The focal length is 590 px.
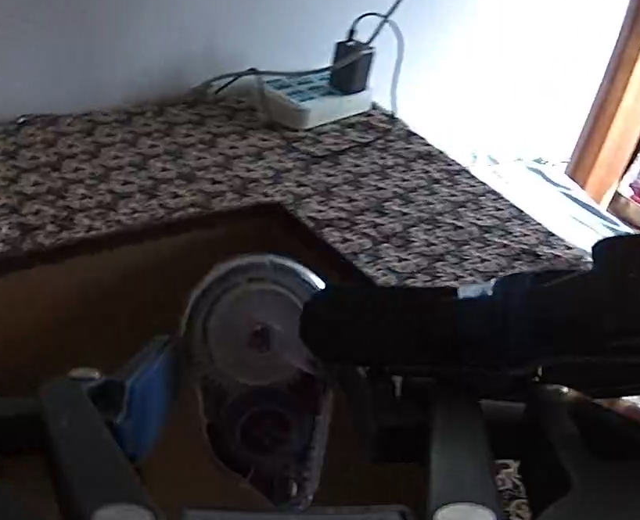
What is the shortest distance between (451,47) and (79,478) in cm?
99.4

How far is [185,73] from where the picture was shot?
2.231 feet

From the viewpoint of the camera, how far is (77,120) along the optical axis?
601 mm

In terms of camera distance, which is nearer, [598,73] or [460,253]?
[460,253]

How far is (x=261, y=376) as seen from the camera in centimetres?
14.3

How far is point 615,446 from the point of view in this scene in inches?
3.20

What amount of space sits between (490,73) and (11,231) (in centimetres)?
92.7

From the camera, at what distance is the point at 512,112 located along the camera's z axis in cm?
119.1

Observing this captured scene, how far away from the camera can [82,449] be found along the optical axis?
0.08 m

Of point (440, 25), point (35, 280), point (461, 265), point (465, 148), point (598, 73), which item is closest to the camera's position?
point (35, 280)

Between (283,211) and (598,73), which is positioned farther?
(598,73)

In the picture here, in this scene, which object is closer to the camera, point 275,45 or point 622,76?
point 275,45

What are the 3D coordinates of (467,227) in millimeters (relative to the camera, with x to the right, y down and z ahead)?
(154, -33, 594)

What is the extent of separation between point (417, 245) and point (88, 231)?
29.6 centimetres

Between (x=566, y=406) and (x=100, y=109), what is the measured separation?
2.134 ft

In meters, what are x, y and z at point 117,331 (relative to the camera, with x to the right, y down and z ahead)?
(-0.118, 0.044, 0.328)

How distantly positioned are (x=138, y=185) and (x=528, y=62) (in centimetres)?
92.0

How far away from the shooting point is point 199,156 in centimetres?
59.2

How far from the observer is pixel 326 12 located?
2.469 ft

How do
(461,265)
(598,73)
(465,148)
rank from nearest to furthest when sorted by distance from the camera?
(461,265) → (465,148) → (598,73)

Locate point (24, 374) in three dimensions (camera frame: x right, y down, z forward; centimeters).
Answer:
(-16.7, 6.8, 29.8)

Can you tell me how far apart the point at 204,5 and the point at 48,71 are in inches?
7.94

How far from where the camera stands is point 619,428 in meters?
0.08
